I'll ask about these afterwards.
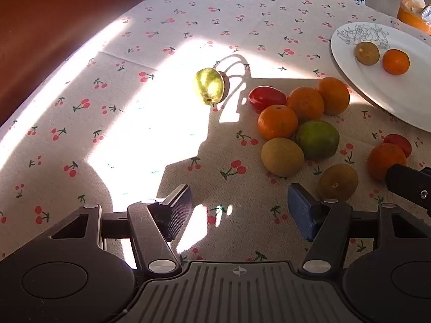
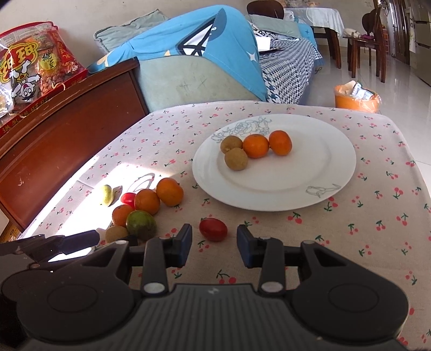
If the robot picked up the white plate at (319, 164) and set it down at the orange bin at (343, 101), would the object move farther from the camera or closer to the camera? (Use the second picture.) farther
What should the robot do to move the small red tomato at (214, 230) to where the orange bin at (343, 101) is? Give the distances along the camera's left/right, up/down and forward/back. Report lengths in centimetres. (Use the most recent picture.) right 47.9 centimeters, up 33.8 centimeters, forward 40.6 centimeters
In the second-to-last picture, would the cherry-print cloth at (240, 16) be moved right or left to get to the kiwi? right
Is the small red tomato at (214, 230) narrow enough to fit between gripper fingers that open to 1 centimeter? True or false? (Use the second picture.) false
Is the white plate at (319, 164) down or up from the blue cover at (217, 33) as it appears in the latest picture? down
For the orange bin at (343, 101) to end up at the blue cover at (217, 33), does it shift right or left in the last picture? left
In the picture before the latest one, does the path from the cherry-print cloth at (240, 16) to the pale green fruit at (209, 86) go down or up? down
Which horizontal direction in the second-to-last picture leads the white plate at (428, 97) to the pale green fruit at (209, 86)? left
